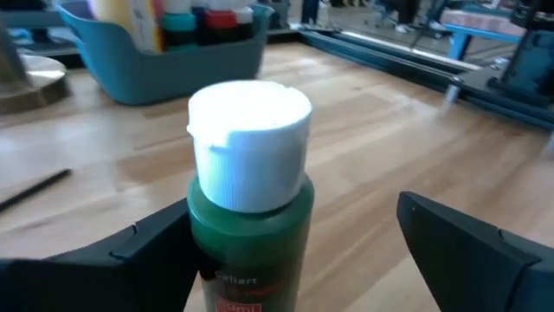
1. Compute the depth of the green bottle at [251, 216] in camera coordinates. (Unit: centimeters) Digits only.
6.7
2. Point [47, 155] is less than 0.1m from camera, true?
Nope.
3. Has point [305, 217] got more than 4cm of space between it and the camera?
Yep.
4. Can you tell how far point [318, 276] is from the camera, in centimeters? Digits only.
14.2
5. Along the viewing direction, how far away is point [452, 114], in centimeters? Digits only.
32.5
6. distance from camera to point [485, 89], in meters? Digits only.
0.313
